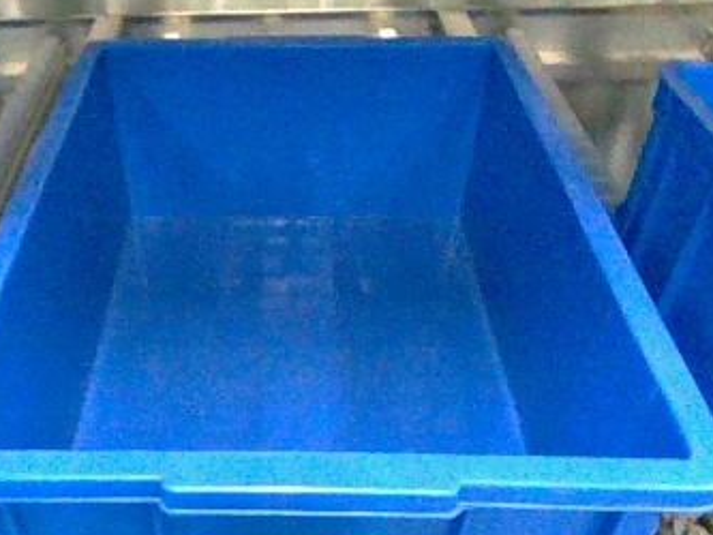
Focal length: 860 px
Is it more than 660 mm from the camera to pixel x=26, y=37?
yes
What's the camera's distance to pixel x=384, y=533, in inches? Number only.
14.7
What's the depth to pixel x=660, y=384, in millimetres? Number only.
398
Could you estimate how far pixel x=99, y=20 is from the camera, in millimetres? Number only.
1192
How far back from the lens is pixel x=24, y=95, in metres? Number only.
1.016
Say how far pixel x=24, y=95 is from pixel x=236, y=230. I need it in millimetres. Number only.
407
